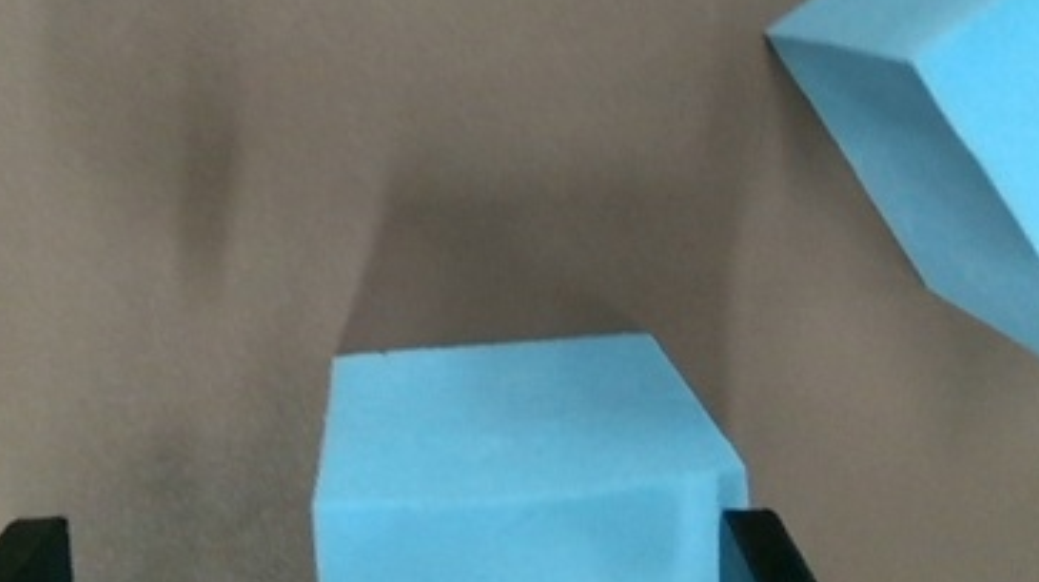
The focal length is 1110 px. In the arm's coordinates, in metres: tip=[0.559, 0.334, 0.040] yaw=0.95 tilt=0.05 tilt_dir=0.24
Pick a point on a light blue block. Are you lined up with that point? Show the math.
Light blue block: pixel (520, 569)
Spot straight below the gripper: (396, 531)
Offset right in the picture ~ 0.017 m
Offset up in the picture ~ 0.002 m
Picture right, in the arm's axes = (cos(yaw), sin(yaw)) = (cos(0.95), sin(0.95)) = (0.582, 0.813)
Picture up, in the arm's axes = (-sin(yaw), cos(yaw)) = (-0.813, 0.582)
Move = offset right * picture right + offset up * picture up = 0.017 * (0.582, 0.813) + 0.002 * (-0.813, 0.582) = (0.008, 0.015) m
Goal = tip + move = (0.559, 0.334) + (0.008, 0.015) = (0.567, 0.349) m
Length of the move = sqrt(0.008**2 + 0.015**2) = 0.017 m
Lined up (within 0.02 m)? 0.017 < 0.02, so yes
